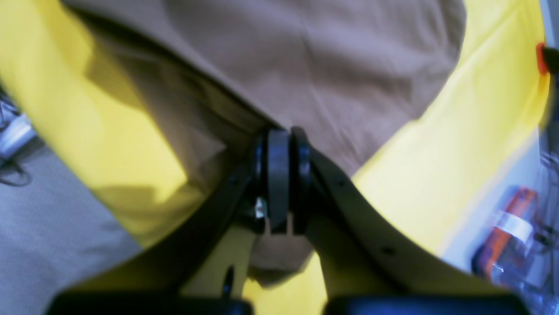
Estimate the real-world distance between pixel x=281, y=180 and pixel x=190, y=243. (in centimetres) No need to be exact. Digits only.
4

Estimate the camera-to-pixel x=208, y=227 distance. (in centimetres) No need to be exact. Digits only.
6

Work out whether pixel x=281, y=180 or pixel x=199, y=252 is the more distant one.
pixel x=281, y=180

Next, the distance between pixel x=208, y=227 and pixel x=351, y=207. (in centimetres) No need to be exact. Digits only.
4

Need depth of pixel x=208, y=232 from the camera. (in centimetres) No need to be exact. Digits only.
6

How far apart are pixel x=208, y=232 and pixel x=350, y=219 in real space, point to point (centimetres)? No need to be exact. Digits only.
4

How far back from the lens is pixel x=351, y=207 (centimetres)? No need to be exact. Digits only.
7

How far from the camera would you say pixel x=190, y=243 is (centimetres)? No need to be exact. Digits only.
6

